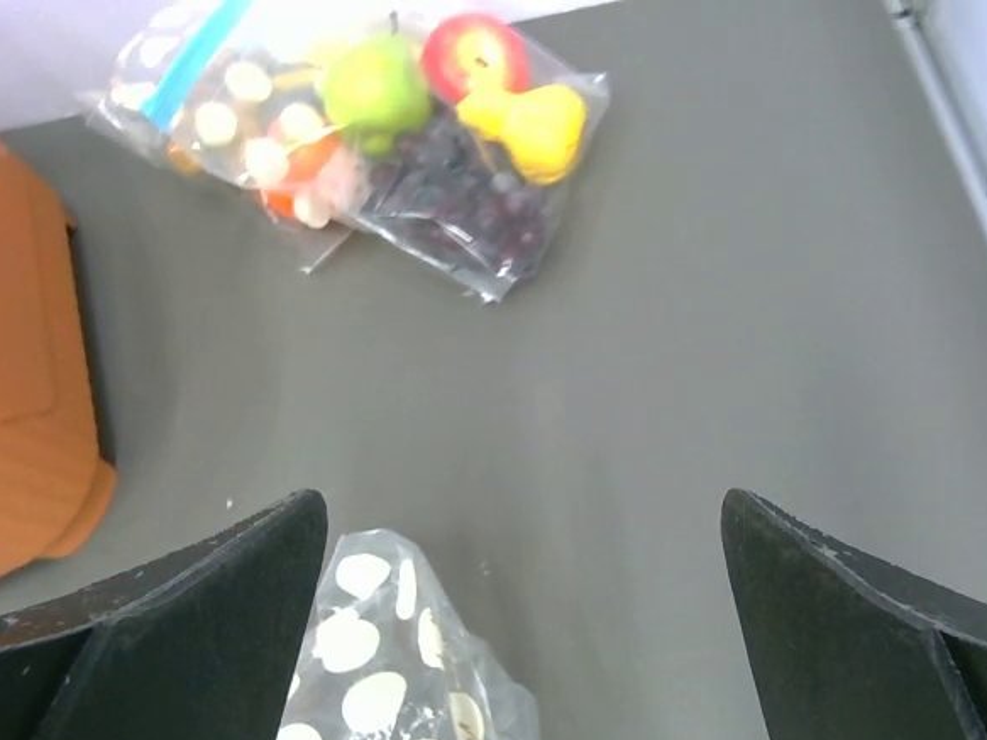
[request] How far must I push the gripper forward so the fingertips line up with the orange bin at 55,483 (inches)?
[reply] 5.8 inches
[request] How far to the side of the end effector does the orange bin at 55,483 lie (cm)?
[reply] 29.4 centimetres to the left
